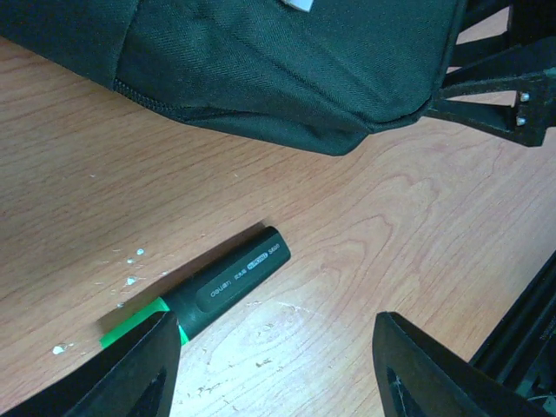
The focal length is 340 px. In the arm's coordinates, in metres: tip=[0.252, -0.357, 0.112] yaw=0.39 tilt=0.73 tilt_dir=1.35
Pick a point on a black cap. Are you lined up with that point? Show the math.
Black cap: at (226, 281)
Where the gripper would land if lowered straight down: (199, 301)
Gap right in the picture ~ 0.013 m
Gap up in the picture ~ 0.009 m
Picture right, in the arm's axes = (cos(yaw), sin(yaw)) = (cos(0.39), sin(0.39)) = (0.925, 0.380)
Picture up, in the arm's axes = (-sin(yaw), cos(yaw)) = (-0.380, 0.925)
Move = gap right * picture right + gap up * picture up = 0.013 * (0.925, 0.380) + 0.009 * (-0.380, 0.925) = (0.009, 0.013) m
Target = tip + move = (0.252, -0.357) + (0.009, 0.013) = (0.261, -0.344) m
Length of the move = sqrt(0.009**2 + 0.013**2) = 0.016 m
Lined up (within 0.02 m)? 0.016 < 0.02, so yes
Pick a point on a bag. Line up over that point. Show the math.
Bag: at (278, 62)
Where the gripper would land if lowered straight down: (199, 301)
Gap right in the picture ~ 0.006 m
Gap up in the picture ~ 0.091 m
Picture right, in the arm's axes = (cos(yaw), sin(yaw)) = (cos(0.39), sin(0.39)) = (0.925, 0.380)
Picture up, in the arm's axes = (-sin(yaw), cos(yaw)) = (-0.380, 0.925)
Move = gap right * picture right + gap up * picture up = 0.006 * (0.925, 0.380) + 0.091 * (-0.380, 0.925) = (-0.029, 0.086) m
Target = tip + move = (0.252, -0.357) + (-0.029, 0.086) = (0.223, -0.271) m
Length of the move = sqrt((-0.029)**2 + 0.086**2) = 0.091 m
Lined up before the move (within 0.02 m)? 0.091 >= 0.02, so no
